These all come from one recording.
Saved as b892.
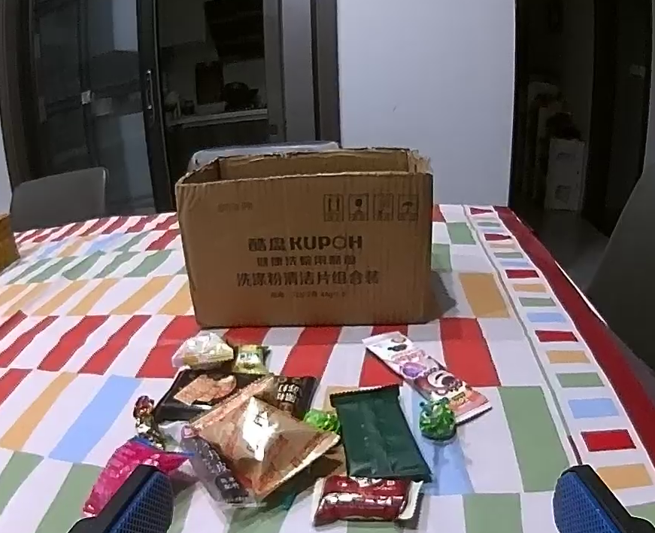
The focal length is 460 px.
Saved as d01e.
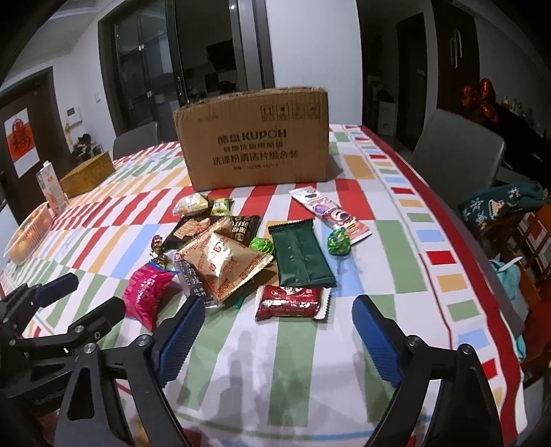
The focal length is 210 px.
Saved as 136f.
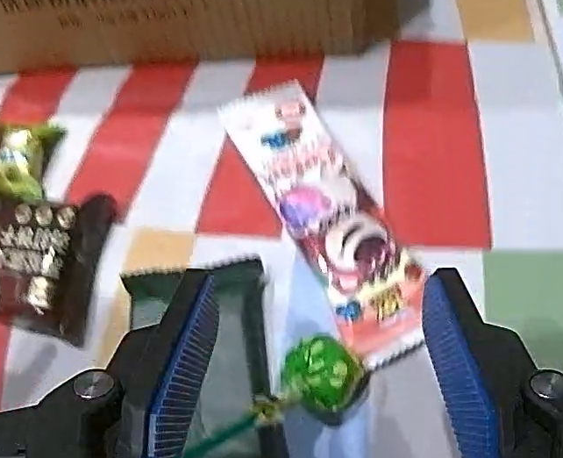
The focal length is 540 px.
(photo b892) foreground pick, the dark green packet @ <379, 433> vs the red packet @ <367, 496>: The red packet.
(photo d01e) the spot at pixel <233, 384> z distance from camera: 12.8 centimeters.
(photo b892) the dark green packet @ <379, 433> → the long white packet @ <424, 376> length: 7.1 centimeters.
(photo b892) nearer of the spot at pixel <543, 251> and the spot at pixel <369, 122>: The spot at pixel <543, 251>.
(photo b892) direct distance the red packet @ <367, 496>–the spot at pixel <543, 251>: 50.2 centimeters.
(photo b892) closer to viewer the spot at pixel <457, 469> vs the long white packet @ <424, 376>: The spot at pixel <457, 469>.
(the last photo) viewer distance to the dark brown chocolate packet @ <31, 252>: 20.2 centimeters.
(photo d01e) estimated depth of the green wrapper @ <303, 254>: 21.1 centimeters.
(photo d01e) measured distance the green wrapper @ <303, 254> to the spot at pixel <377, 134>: 361.9 centimeters.
